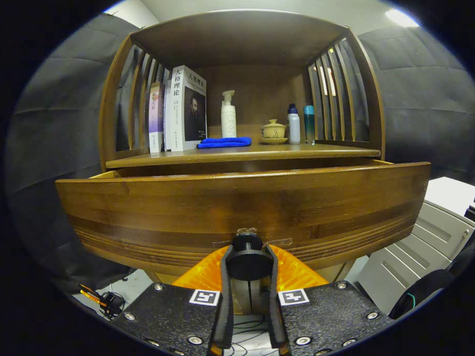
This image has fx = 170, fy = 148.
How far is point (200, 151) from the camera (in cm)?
33.1
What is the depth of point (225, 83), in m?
0.53
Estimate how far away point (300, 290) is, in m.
0.06
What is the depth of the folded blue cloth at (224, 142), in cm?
45.2
